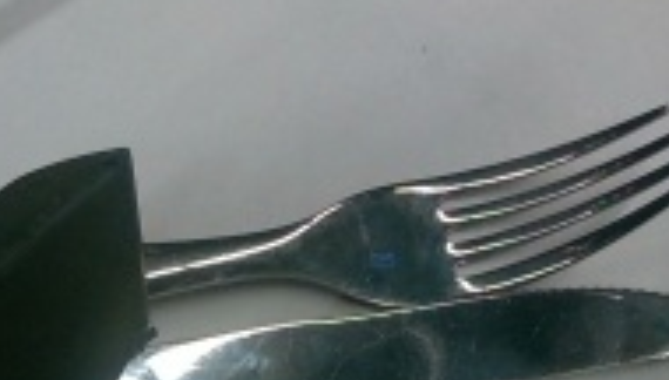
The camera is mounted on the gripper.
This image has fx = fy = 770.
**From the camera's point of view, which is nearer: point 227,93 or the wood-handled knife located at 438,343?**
the wood-handled knife located at 438,343

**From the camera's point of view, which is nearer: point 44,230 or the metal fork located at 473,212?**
point 44,230

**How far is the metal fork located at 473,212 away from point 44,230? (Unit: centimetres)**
~8 centimetres

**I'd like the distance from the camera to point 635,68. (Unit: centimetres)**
~15 centimetres

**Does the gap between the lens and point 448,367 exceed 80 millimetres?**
yes

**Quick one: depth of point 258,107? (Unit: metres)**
~0.15 metres

